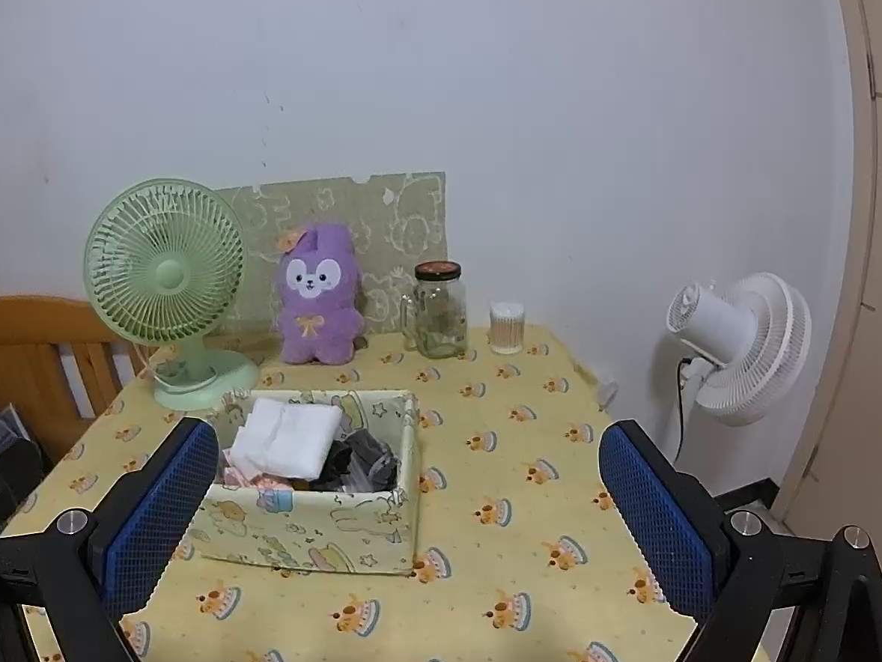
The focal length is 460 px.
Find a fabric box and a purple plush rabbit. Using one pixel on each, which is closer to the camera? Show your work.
Fabric box: pixel (263, 526), depth ~ 31.2 cm
Purple plush rabbit: pixel (317, 273), depth ~ 71.0 cm
Depths: 31.2 < 71.0
Closer to the camera: fabric box
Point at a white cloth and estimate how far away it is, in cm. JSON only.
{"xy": [280, 439], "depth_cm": 36.6}
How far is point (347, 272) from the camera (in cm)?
71.9
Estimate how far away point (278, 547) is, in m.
0.319
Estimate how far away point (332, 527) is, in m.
0.309
